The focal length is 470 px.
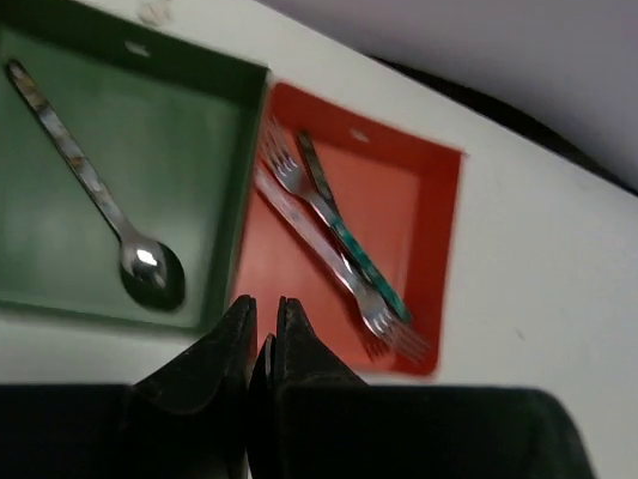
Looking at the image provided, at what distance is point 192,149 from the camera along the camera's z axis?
37.0 centimetres

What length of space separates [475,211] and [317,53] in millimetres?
225

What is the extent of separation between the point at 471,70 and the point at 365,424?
0.496 meters

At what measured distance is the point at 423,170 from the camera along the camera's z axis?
443mm

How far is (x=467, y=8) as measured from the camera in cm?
38.8

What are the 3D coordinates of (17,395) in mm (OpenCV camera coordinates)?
(-22, 11, 32)

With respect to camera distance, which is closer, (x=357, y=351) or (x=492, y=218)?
(x=357, y=351)

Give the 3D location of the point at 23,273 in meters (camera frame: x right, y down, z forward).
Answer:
(-0.203, 0.023, 0.307)

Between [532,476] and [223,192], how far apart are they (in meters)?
0.362

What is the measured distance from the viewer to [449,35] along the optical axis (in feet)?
1.394

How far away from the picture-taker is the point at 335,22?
43.2 centimetres

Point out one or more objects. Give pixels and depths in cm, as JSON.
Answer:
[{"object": "green bin", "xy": [230, 155], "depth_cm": 38.3}, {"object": "red-orange bin", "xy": [427, 238], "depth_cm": 44.5}]

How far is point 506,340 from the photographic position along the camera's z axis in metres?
0.498

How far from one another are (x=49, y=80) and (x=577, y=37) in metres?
0.410

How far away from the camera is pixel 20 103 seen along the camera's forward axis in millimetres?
317

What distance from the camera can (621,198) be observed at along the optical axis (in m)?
0.608

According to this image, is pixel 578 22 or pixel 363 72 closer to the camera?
pixel 578 22

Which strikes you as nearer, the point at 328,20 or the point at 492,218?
the point at 328,20
